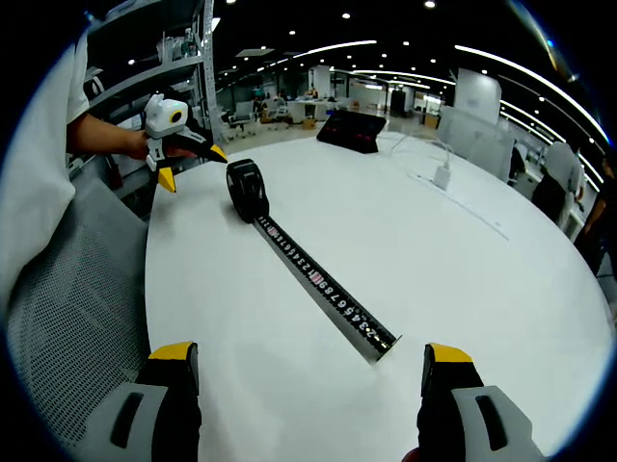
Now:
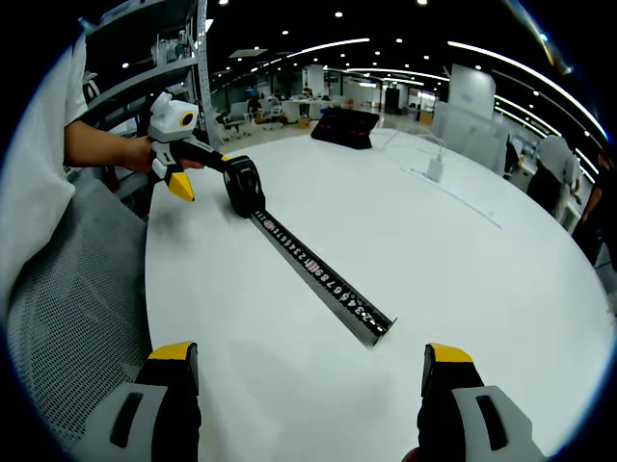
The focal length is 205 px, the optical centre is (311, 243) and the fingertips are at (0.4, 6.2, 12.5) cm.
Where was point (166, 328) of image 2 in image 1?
[167, 331]
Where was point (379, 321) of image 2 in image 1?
[383, 338]
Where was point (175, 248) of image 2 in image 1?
[176, 249]
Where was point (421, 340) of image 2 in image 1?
[422, 344]
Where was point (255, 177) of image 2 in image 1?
[259, 182]
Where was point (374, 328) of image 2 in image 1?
[378, 345]
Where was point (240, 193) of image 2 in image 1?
[243, 198]
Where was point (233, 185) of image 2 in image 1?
[236, 189]
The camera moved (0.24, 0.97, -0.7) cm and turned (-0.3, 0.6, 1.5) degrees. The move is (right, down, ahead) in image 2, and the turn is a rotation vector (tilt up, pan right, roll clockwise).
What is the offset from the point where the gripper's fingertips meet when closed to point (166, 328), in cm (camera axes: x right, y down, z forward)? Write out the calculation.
Match in image 1: (167, 331)
Lens distortion: too large to triangulate
Depth by eye ≈ 16.0 cm
Right of the camera ≈ -15.2 cm
Down from the camera ≈ 8.9 cm
From the fingertips = (right, down, depth) - fingertips = (-15.2, 8.9, 16.0) - (0.4, 6.2, 12.5) = (-15.6, 2.7, 3.5) cm
Between the fingers? no
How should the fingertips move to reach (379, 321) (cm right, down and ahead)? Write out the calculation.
Match in image 1: (383, 338)
Lens distortion: too large to triangulate
Depth by eye ≈ 15.9 cm
Right of the camera ≈ 5.8 cm
Down from the camera ≈ 6.7 cm
From the fingertips = (right, down, depth) - fingertips = (5.8, 6.7, 15.9) - (0.4, 6.2, 12.5) = (5.4, 0.5, 3.4) cm
Between the fingers? no
